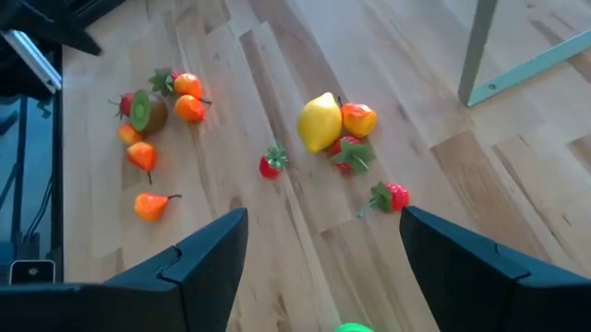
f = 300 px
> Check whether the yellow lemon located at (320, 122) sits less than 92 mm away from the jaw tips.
Nope.
